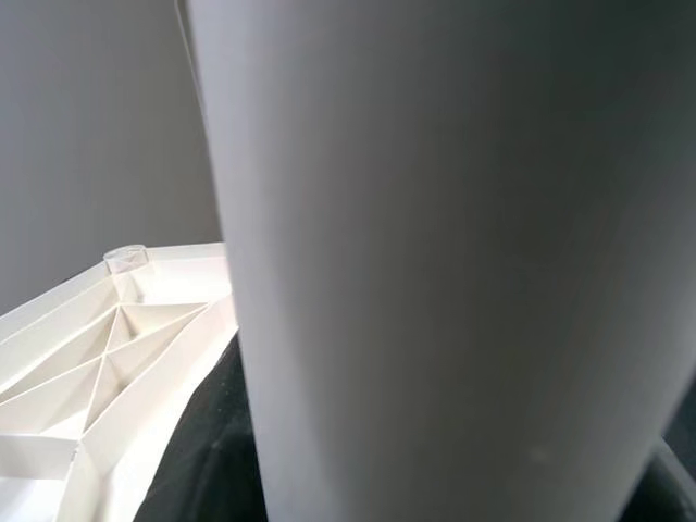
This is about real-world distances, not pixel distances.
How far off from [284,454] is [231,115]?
0.04 meters

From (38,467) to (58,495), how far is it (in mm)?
30

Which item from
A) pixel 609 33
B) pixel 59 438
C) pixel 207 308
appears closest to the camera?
pixel 609 33

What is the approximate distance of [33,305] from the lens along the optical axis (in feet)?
1.42

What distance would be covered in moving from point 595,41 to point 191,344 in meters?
0.35

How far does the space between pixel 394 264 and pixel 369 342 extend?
0.01m

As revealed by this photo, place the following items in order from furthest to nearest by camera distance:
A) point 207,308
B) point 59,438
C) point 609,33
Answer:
point 207,308
point 59,438
point 609,33

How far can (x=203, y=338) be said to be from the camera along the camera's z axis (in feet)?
1.15

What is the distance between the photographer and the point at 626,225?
4.5 cm

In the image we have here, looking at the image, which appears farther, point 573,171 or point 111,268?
point 111,268

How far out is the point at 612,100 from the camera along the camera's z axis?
4.2cm

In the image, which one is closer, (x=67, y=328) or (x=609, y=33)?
(x=609, y=33)

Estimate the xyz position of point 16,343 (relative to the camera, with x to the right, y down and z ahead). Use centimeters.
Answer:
(-28.8, 7.6, 38.1)

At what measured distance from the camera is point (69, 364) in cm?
33.2

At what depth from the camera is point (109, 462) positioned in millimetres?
229

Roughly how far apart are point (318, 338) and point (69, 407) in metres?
0.30

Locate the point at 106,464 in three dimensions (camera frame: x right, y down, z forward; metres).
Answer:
(-0.126, 0.109, 0.228)

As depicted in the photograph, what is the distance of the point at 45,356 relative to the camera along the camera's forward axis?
0.37 m

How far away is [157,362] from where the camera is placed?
309mm

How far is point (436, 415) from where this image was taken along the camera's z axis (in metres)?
0.05

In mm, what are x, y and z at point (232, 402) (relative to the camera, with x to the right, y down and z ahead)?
(-16, 21, 62)

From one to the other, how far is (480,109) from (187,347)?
336 mm
